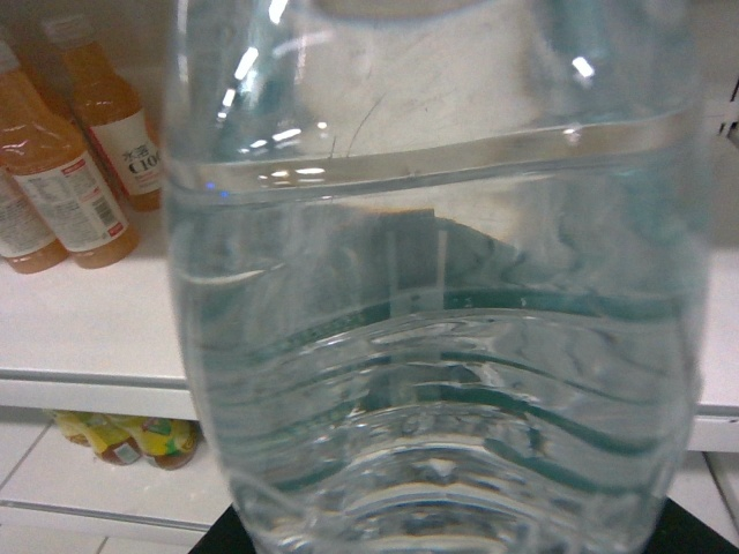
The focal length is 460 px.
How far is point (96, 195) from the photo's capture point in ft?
1.404

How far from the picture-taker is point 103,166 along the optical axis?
468 millimetres

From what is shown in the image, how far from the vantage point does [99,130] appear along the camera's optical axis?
464mm

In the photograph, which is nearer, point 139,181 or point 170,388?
point 170,388

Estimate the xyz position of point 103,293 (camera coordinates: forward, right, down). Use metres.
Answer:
(0.429, -0.256, 0.006)

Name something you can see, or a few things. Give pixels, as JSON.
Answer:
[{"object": "clear ribbed water bottle", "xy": [439, 289]}]

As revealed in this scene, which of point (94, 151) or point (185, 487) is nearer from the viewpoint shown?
point (94, 151)

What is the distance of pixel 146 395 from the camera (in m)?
0.342

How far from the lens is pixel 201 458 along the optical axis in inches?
24.23

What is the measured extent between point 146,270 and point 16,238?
0.418 feet

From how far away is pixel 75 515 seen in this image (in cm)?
58.1

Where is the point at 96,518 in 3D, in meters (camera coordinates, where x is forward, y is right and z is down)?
(0.575, -0.352, 0.291)

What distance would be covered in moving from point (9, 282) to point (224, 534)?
538mm

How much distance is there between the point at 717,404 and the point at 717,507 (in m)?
0.332

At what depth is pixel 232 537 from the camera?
0.201 ft

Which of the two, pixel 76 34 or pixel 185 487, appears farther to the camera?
pixel 185 487

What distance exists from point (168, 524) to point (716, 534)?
2.068ft

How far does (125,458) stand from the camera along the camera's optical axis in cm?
61.0
